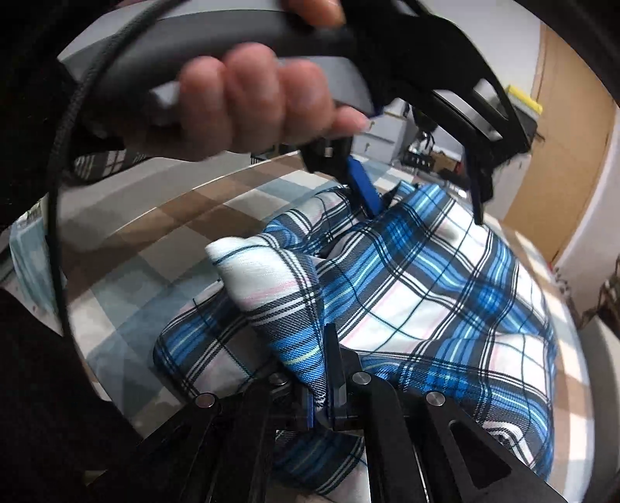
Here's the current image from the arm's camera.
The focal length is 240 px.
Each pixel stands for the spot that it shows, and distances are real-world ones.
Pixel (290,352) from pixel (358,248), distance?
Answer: 83 millimetres
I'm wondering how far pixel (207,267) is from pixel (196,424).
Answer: 164 millimetres
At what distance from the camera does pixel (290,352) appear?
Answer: 84 millimetres
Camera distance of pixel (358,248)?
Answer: 146 millimetres
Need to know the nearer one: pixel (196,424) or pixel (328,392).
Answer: pixel (196,424)
